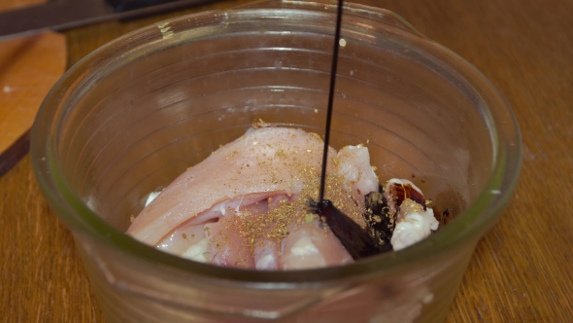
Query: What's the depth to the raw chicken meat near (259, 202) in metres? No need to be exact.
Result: 0.38 meters.
